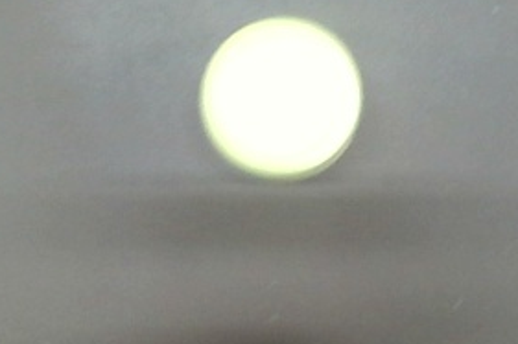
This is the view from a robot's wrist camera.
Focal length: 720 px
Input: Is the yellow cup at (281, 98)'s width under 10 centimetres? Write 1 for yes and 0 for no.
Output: 1
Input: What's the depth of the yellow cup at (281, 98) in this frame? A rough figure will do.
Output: 25 centimetres
